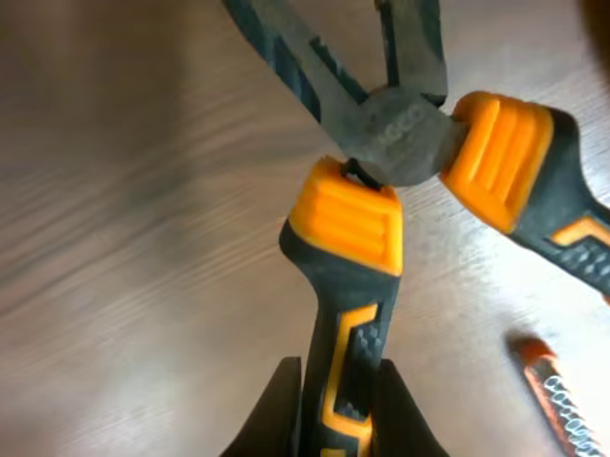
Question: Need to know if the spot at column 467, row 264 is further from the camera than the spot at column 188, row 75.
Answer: Yes.

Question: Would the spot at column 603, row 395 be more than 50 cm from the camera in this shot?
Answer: No.

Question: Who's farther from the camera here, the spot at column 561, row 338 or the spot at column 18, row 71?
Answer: The spot at column 561, row 338.

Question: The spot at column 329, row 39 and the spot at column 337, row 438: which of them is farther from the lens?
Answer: The spot at column 329, row 39.

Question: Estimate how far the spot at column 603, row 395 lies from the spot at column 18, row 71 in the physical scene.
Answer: About 29.6 cm.

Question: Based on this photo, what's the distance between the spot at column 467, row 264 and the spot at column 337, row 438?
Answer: About 11.7 cm.

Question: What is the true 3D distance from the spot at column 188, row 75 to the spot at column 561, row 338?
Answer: About 19.8 cm.

